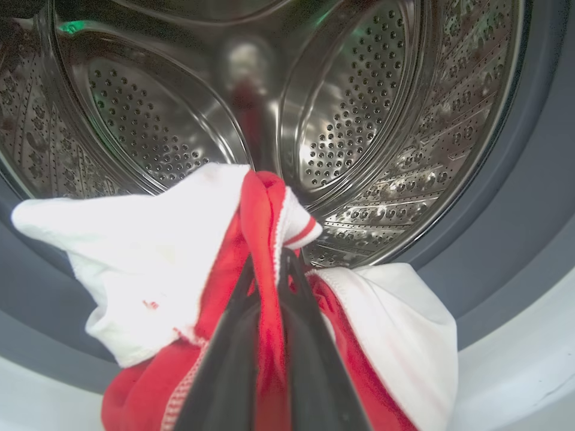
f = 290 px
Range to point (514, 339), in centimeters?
16.2
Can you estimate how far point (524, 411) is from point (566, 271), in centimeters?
11.4
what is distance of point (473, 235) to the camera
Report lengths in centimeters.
16.8
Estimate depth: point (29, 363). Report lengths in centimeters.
13.4
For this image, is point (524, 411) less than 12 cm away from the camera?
no
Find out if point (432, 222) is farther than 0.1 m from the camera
yes
